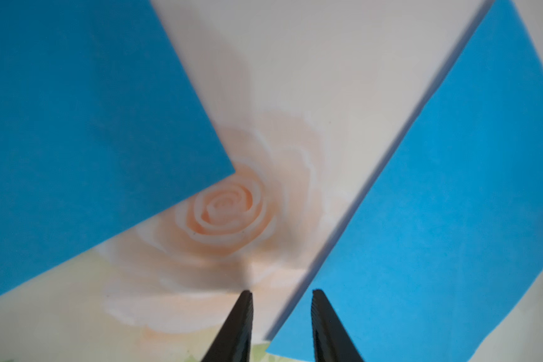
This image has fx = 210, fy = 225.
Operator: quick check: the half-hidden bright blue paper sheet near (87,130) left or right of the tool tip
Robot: left
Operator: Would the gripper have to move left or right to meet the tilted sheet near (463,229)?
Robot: right
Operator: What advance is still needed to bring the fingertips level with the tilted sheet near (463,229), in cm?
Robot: 3.9
